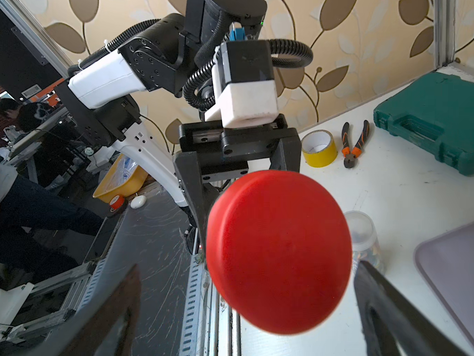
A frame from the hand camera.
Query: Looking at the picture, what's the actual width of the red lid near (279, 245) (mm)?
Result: 60 mm
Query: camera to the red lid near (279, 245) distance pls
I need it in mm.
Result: 92 mm
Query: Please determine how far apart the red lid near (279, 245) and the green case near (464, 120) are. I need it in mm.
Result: 569 mm
